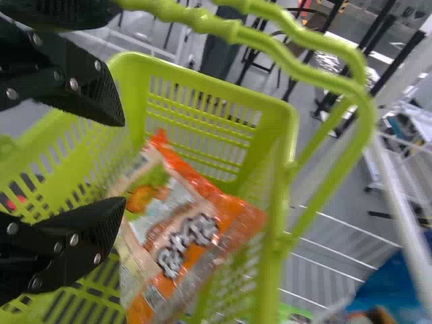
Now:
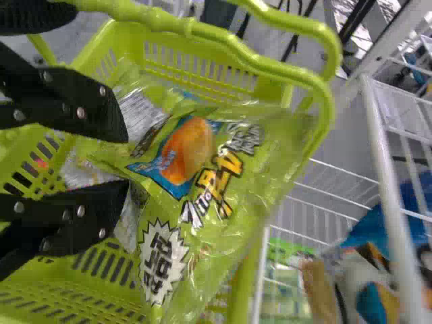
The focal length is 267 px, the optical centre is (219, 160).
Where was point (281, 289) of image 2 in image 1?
out of view
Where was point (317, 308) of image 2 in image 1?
out of view
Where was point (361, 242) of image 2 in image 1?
[369, 306]
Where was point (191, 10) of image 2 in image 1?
[190, 65]
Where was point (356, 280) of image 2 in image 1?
out of view
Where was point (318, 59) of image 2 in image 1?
[309, 117]
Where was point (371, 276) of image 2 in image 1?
out of view
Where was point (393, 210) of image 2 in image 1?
[419, 267]
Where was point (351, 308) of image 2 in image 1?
out of view
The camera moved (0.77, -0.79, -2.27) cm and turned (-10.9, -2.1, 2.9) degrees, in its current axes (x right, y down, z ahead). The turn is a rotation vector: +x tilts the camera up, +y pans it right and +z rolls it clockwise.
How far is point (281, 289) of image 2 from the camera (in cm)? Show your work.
Same point in image 1: out of view, so can't triangulate
Estimated depth ≈ 63.9 cm
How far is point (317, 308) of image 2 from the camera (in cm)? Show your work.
Same point in image 1: out of view, so can't triangulate
Estimated depth ≈ 39.7 cm
